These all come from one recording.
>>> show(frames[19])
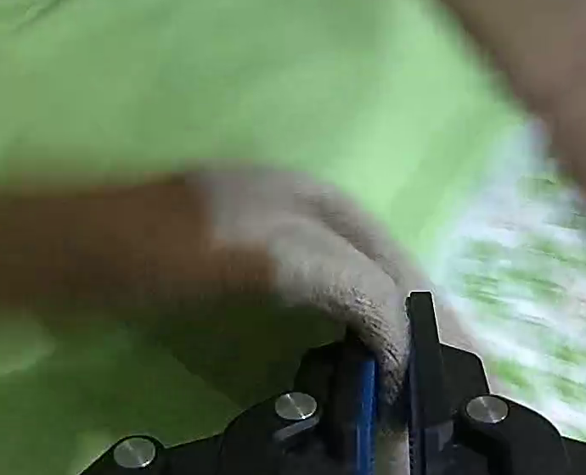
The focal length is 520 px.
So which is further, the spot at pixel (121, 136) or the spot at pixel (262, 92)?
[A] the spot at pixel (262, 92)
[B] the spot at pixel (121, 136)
[A] the spot at pixel (262, 92)
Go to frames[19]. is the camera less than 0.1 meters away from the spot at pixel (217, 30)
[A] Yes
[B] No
[B] No
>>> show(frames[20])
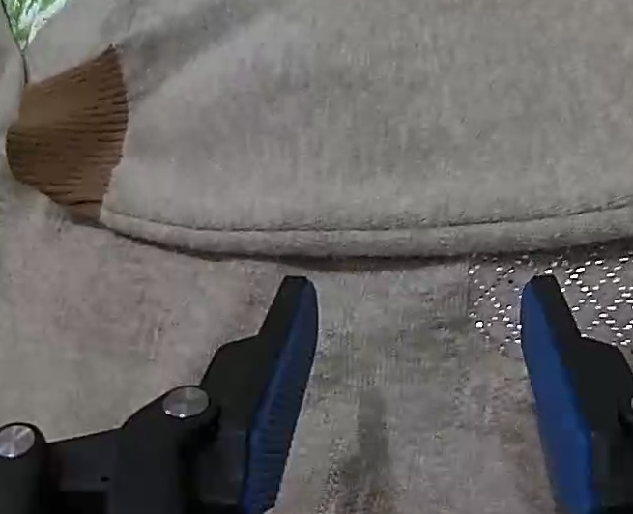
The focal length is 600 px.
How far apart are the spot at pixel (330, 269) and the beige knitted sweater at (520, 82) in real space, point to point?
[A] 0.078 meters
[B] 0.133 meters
[A] 0.078 meters
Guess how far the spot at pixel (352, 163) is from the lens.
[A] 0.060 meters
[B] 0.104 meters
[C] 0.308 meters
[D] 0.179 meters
[D] 0.179 meters
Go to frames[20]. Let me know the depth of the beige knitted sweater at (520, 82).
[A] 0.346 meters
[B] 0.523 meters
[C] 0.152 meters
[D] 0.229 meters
[C] 0.152 meters
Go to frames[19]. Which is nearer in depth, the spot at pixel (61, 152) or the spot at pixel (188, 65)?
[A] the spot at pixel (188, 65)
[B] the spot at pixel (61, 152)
[B] the spot at pixel (61, 152)
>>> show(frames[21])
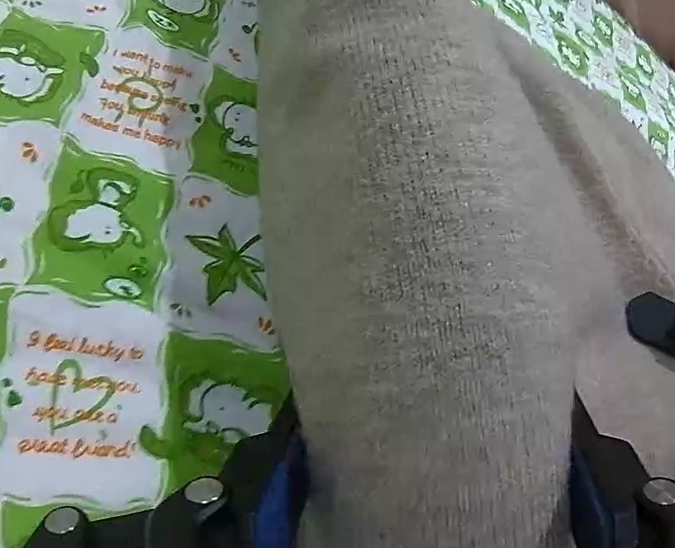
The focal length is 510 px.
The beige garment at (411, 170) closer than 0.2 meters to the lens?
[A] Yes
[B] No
[A] Yes
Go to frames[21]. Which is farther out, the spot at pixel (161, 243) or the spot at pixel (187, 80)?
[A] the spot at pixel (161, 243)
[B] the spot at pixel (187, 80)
[B] the spot at pixel (187, 80)
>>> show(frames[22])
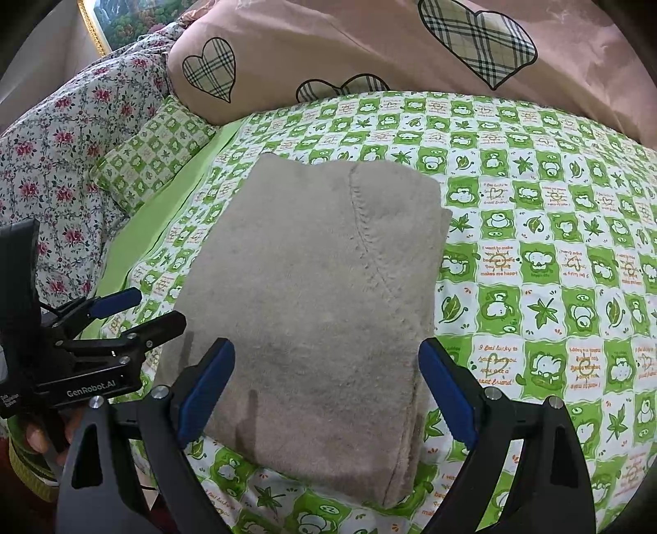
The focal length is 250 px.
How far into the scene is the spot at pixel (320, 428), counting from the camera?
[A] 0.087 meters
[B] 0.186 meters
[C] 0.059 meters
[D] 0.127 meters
[D] 0.127 meters
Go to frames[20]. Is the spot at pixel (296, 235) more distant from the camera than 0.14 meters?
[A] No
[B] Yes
[B] Yes
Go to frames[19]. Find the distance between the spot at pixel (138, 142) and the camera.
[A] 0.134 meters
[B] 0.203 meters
[B] 0.203 meters
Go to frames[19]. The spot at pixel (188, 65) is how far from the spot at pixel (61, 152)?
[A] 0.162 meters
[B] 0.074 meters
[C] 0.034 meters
[B] 0.074 meters
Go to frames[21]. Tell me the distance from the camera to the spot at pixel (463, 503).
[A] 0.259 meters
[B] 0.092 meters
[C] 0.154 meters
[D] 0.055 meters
[B] 0.092 meters
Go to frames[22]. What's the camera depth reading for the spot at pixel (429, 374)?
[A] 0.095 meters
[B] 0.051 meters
[A] 0.095 meters
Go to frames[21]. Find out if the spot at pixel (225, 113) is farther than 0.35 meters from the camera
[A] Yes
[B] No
[B] No
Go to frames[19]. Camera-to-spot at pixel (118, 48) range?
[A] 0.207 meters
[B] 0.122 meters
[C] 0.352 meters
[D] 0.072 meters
[A] 0.207 meters
